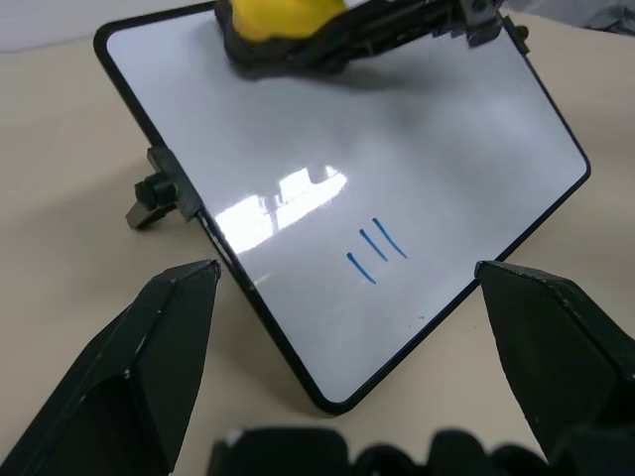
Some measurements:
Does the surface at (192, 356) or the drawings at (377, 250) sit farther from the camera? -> The drawings at (377, 250), by depth.
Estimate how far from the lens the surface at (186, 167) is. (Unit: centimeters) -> Depth: 16.9 cm.
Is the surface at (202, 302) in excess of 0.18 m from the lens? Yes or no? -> No.
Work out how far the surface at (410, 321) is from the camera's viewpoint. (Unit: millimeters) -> Somewhere near 196 mm.
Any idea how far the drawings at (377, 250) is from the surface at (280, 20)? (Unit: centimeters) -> Roughly 11.7 cm in a straight line.
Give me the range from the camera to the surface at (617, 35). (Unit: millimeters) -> About 551 mm.
